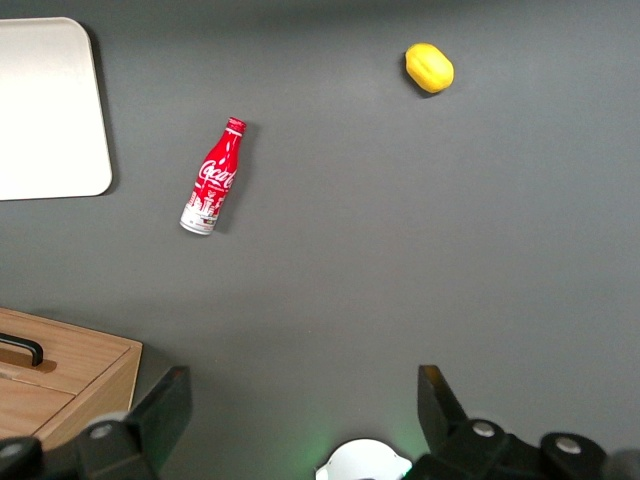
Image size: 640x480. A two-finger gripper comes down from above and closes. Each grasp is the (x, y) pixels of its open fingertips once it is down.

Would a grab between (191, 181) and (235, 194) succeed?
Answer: Yes

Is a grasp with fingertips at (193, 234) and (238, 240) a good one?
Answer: No

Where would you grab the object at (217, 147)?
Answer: [[196, 167], [238, 186]]

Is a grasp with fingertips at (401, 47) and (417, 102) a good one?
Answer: No

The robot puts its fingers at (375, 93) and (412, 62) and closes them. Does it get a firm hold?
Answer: No

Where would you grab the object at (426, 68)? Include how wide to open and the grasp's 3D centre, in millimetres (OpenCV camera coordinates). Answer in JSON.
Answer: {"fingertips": [[407, 85], [445, 54]], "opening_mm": 73, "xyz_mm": [156, -262, 588]}

